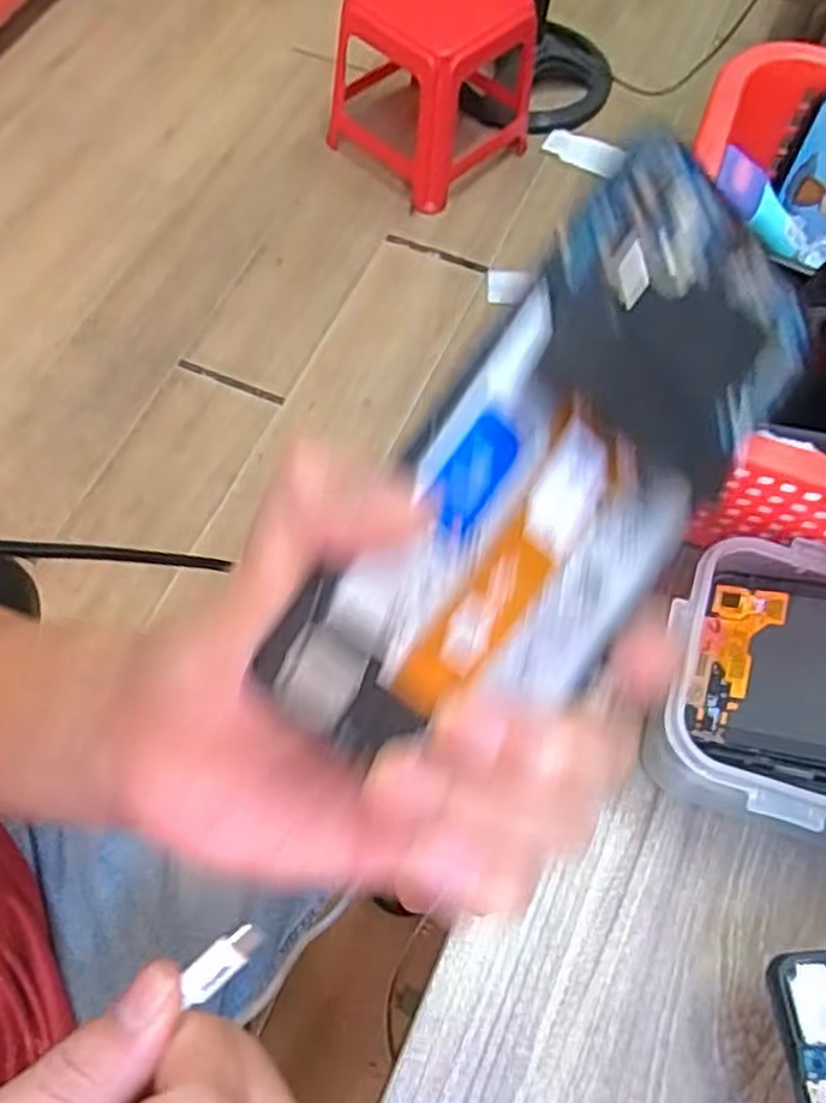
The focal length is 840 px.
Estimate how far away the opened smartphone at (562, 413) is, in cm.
20.0
